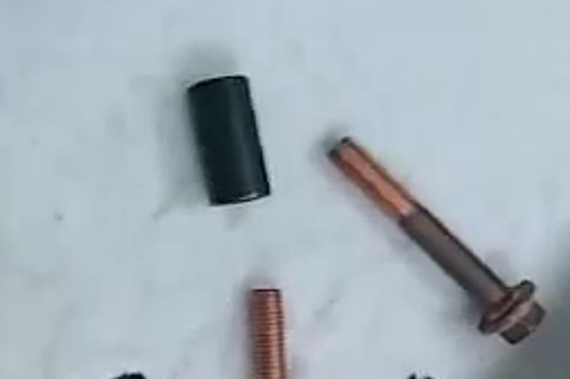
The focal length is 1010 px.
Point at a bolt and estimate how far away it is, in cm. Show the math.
Position in the image: (515, 315)
Opposite edges: (339, 140), (530, 330)
Size in the image = √((530 - 339)² + (330 - 140)²) = 269 px
Physical size ≈ 7.4 cm
Depth = focal length · physical size / size in the image = 1010 · 7.4 / 269 = 27.8 cm
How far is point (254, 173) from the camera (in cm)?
27.1
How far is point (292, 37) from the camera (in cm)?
28.8
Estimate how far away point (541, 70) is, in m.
0.296
